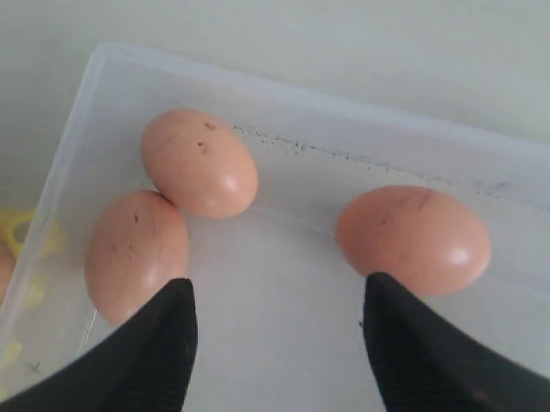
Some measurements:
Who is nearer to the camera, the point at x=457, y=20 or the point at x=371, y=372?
the point at x=371, y=372
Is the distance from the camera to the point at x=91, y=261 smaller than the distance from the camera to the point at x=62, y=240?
yes
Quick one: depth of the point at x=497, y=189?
19.9 centimeters or so.
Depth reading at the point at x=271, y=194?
It's 21.1 centimeters away.
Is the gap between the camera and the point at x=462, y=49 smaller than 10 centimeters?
no
